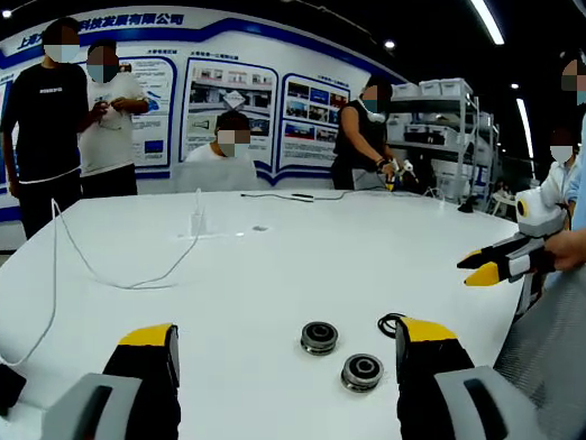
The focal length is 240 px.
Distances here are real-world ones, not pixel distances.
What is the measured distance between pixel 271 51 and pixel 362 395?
2693 mm

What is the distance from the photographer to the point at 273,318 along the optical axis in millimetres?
297

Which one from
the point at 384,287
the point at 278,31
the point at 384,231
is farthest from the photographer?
the point at 278,31

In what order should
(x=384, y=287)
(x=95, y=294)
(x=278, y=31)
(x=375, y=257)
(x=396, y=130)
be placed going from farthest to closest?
(x=396, y=130) → (x=278, y=31) → (x=375, y=257) → (x=384, y=287) → (x=95, y=294)

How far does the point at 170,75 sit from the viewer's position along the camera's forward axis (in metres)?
1.641

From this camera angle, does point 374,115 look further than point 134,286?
Yes

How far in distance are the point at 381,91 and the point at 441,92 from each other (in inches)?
47.72

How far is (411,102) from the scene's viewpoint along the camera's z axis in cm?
226.9

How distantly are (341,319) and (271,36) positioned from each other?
2.677 meters

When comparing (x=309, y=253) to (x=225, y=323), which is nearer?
(x=225, y=323)

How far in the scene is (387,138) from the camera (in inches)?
104.33

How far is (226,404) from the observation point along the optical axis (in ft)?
0.527

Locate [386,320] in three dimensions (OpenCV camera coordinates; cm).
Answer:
(13.3, 14.1, 29.7)

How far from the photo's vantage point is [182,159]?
196.6 cm

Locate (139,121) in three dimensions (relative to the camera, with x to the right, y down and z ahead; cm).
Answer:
(-133.4, -85.9, 164.1)

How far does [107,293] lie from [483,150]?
3.841 metres

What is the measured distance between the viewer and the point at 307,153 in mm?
2602

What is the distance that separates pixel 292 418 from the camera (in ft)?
0.507

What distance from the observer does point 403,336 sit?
3.37 inches

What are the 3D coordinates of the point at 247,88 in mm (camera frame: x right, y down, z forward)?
(-436, -1290, 2048)

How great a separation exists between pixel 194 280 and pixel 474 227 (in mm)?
1102

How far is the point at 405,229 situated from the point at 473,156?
8.009 feet

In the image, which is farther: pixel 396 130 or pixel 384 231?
pixel 396 130
